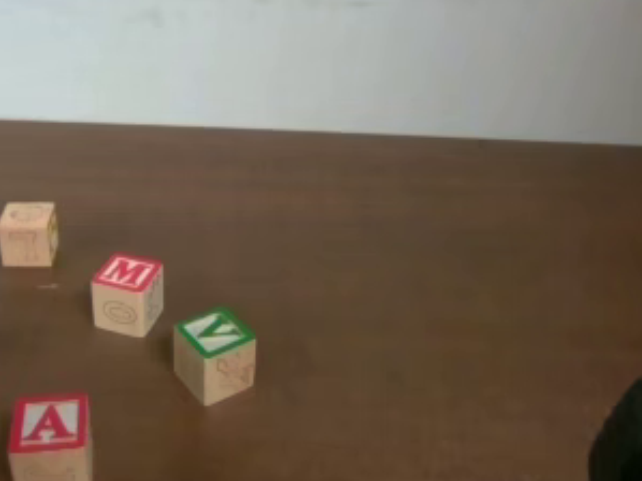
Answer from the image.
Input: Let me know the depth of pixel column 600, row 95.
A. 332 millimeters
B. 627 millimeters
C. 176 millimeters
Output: B
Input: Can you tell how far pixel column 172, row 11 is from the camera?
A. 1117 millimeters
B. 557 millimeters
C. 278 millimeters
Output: B
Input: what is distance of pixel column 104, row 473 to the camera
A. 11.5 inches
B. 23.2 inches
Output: A
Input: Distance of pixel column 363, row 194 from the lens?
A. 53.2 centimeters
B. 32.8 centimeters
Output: A
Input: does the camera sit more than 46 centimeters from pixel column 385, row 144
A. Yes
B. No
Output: A
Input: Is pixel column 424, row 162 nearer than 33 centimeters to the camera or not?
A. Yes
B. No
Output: B
